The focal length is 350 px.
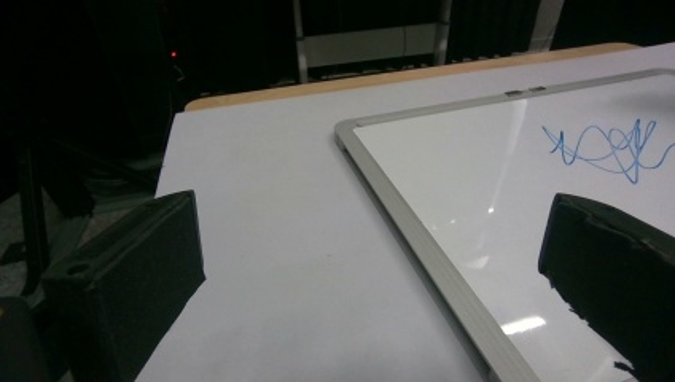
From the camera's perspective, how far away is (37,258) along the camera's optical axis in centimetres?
98.4

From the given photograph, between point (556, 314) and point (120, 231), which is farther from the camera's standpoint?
point (556, 314)

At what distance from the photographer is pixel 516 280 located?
0.191m

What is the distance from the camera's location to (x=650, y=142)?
11.73 inches

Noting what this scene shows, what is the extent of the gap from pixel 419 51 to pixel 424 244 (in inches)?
69.08

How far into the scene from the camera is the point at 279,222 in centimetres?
24.8

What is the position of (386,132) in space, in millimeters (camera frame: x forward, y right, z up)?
(331, 46, 56)

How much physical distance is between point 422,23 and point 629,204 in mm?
1684

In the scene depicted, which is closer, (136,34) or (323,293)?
(323,293)

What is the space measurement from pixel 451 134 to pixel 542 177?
0.089 metres

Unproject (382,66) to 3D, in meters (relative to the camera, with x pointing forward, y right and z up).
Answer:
(1.778, 0.232, 0.646)

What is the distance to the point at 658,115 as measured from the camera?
33.8 centimetres

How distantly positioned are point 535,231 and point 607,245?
0.166 meters

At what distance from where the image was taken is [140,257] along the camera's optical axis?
6.4 centimetres

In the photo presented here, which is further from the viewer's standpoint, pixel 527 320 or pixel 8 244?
pixel 8 244

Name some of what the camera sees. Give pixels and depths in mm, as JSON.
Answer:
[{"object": "scribble", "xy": [610, 147], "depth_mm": 294}]

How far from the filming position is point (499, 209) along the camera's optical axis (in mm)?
239

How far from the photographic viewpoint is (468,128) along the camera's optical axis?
331 millimetres
